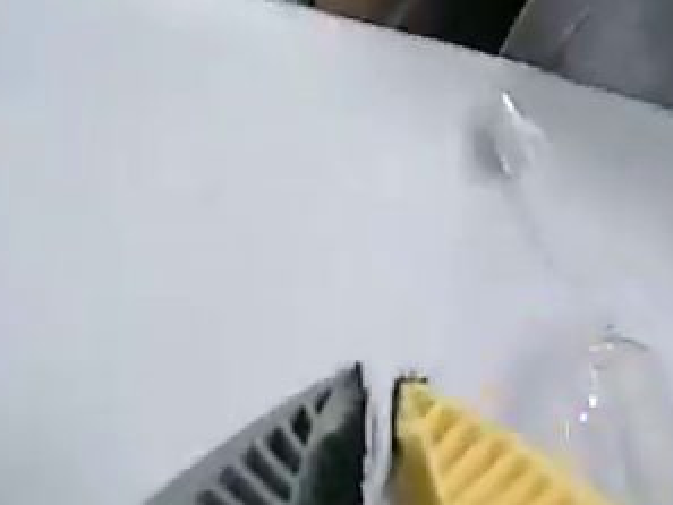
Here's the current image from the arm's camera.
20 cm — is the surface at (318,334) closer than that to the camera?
no
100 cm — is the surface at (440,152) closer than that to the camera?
yes
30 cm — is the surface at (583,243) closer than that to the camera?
no
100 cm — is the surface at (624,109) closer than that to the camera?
yes
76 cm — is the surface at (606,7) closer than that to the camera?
yes
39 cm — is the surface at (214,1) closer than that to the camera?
no
